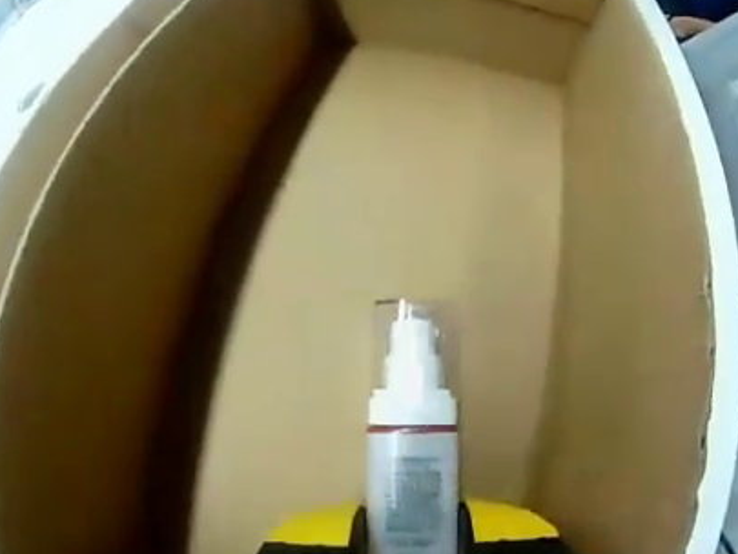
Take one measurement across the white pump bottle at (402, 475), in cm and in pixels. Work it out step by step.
Actual span ~ 2.7 cm
Opposite edges: (367, 475), (458, 477)
Apparent span = sqrt((458 - 367)**2 + (477 - 475)**2) = 91 px
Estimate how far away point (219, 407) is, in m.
0.132
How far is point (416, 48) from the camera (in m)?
0.176
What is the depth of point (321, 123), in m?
0.162
